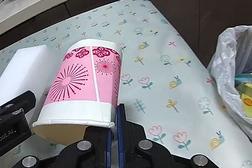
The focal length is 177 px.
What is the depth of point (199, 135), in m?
0.171
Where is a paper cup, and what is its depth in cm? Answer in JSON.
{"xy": [85, 86], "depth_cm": 11.7}
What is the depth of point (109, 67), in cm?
13.5
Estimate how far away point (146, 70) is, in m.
0.261
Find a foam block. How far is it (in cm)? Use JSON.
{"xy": [19, 75], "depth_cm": 17.0}
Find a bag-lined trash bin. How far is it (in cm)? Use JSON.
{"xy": [227, 52], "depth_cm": 20.0}
